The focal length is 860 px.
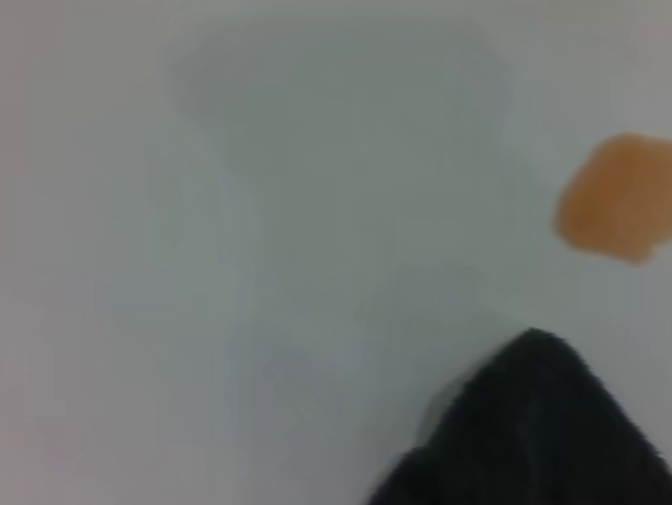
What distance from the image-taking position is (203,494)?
213 mm

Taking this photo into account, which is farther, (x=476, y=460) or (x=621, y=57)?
(x=621, y=57)

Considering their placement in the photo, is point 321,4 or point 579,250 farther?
point 321,4

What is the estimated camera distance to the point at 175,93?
270 millimetres

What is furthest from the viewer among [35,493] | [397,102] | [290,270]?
[397,102]

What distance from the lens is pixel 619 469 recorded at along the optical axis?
213 millimetres

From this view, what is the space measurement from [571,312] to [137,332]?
0.400ft

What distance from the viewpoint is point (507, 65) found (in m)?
0.289

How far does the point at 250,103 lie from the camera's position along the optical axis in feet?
0.889

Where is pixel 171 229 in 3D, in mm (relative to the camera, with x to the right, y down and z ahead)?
(-48, -7, 247)

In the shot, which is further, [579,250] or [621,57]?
[621,57]

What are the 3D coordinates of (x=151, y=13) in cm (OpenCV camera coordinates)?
(-6.1, -7.9, 28.4)

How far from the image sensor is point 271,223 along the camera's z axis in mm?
251

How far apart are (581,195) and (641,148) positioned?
29 millimetres

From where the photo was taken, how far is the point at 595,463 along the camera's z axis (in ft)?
0.701

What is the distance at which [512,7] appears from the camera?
303 millimetres

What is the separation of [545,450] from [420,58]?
13.8 cm

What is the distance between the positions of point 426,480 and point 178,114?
0.436 feet

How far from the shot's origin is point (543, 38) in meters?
0.297

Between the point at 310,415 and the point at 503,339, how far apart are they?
59 millimetres

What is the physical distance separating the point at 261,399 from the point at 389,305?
45 mm

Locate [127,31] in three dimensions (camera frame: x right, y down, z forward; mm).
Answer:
(-68, -72, 280)

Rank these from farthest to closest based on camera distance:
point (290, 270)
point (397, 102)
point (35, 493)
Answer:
1. point (397, 102)
2. point (290, 270)
3. point (35, 493)
